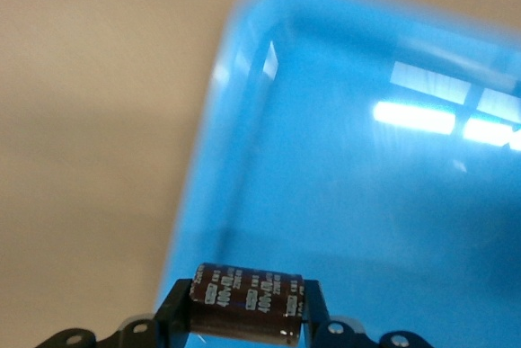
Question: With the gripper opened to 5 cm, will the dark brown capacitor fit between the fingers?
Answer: yes

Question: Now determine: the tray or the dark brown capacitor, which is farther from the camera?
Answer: the tray

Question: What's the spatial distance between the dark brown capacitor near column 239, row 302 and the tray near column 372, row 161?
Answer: around 13 cm

